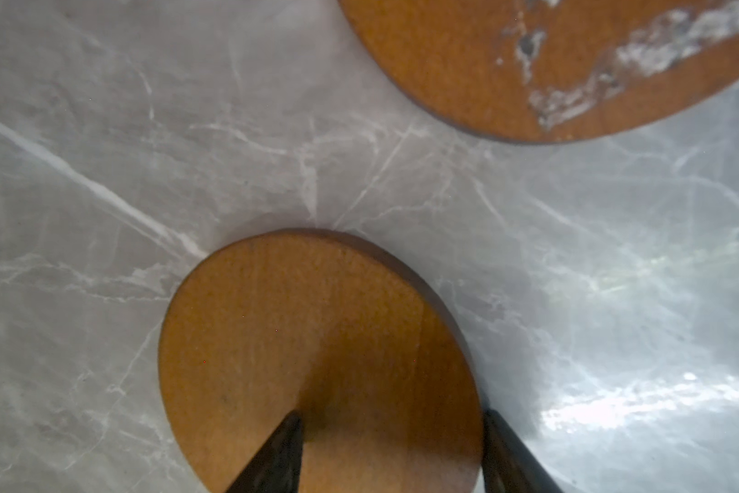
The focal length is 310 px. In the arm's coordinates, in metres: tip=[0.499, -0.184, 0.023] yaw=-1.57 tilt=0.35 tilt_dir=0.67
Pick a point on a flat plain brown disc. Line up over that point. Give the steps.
Flat plain brown disc: pixel (297, 327)
Going straight down, the gripper lands at: (389, 432)
Offset right in the picture ≈ -0.026 m
Offset up in the picture ≈ 0.032 m
Picture right, in the arm's axes = (cos(yaw), sin(yaw)) = (cos(-1.57), sin(-1.57)) = (0.001, -1.000)
Picture up, in the arm's axes = (-sin(yaw), cos(yaw)) = (1.000, 0.001)
Move = offset right · picture right + offset up · picture up = -0.026 · (0.001, -1.000) + 0.032 · (1.000, 0.001) = (0.032, 0.026) m
Target = tip + move = (0.499, -0.184) + (0.032, 0.026) = (0.531, -0.158) m
Length of the move = √(0.032² + 0.026²) = 0.041 m
Lined up to begin with (within 0.02 m)? 0.041 ≥ 0.02, so no
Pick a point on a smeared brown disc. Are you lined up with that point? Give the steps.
Smeared brown disc: pixel (534, 58)
Going straight down, the gripper lands at: (389, 432)
Offset right in the picture ≈ 0.033 m
Offset up in the picture ≈ 0.093 m
Picture right, in the arm's axes = (cos(yaw), sin(yaw)) = (cos(-1.57), sin(-1.57)) = (0.001, -1.000)
Picture up, in the arm's axes = (-sin(yaw), cos(yaw)) = (1.000, 0.001)
Move = offset right · picture right + offset up · picture up = 0.033 · (0.001, -1.000) + 0.093 · (1.000, 0.001) = (0.093, -0.033) m
Target = tip + move = (0.499, -0.184) + (0.093, -0.033) = (0.592, -0.217) m
Length of the move = √(0.093² + (-0.033)²) = 0.099 m
Lined up (within 0.02 m)? 0.099 ≥ 0.02, so no
